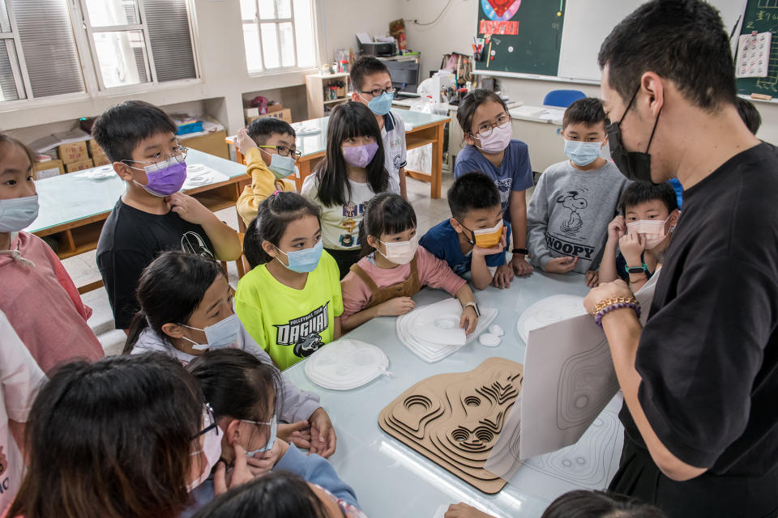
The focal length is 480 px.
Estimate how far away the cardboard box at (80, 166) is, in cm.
467.0
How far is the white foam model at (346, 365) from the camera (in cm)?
134.9
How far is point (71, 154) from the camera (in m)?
4.602
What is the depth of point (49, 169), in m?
4.383
